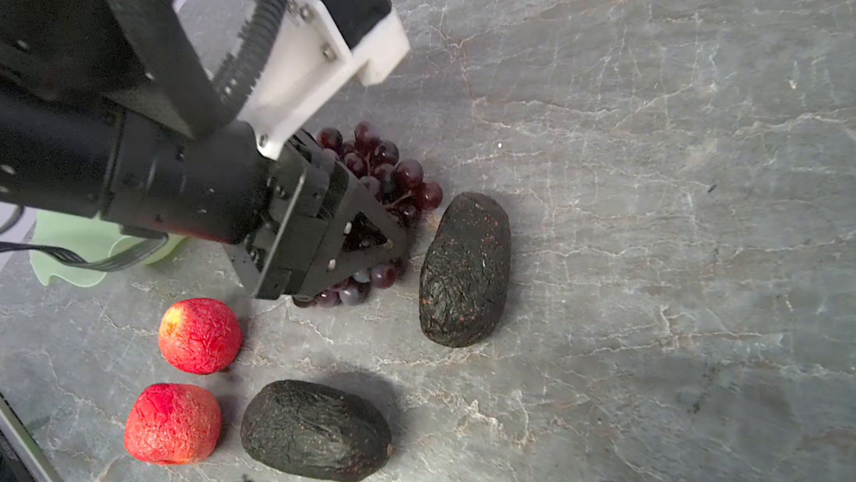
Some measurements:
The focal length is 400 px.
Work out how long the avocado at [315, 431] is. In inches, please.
roughly 3.5in
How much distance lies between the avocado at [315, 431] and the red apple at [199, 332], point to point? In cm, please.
roughly 12.8cm
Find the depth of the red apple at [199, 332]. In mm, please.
roughly 281mm
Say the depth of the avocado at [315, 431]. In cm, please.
roughly 21.2cm
